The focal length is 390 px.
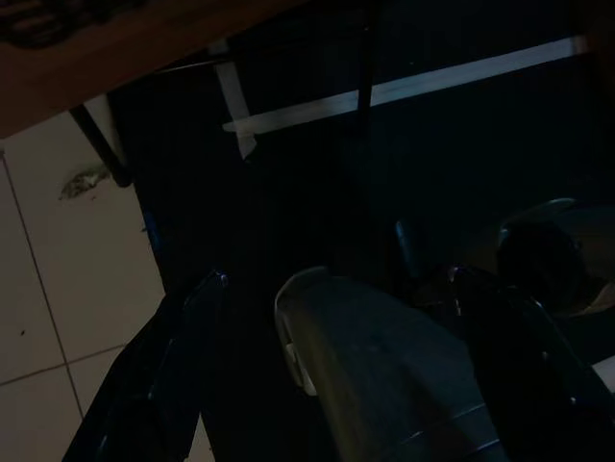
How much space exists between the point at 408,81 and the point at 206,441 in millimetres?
652

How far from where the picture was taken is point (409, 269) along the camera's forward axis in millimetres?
610

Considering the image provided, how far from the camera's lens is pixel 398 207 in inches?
24.72

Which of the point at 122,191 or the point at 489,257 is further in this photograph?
the point at 122,191

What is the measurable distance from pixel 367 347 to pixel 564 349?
8.7cm

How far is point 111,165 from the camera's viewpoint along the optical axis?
57.5cm

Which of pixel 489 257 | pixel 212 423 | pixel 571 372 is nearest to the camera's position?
pixel 571 372

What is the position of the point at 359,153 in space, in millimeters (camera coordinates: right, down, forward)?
(79, -123, 630)

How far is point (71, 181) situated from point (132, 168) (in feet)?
0.316

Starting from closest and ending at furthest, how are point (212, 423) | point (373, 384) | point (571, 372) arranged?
1. point (571, 372)
2. point (373, 384)
3. point (212, 423)

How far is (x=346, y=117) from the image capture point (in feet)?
2.075

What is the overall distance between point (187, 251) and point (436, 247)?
1.280 feet

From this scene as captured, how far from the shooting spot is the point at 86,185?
1.960ft

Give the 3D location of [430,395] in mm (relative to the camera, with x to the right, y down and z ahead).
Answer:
(36, 50, 118)

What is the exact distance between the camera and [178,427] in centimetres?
7.4

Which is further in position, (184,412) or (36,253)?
(36,253)

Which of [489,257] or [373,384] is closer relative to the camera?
[373,384]

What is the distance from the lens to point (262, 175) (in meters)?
0.609

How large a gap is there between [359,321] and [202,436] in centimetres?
51.0

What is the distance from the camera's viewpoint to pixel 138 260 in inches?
23.35

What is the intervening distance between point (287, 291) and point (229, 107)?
365 mm

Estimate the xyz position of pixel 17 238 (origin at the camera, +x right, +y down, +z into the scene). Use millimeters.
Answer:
(-438, 12, 581)

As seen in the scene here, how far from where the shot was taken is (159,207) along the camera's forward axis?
0.594 meters
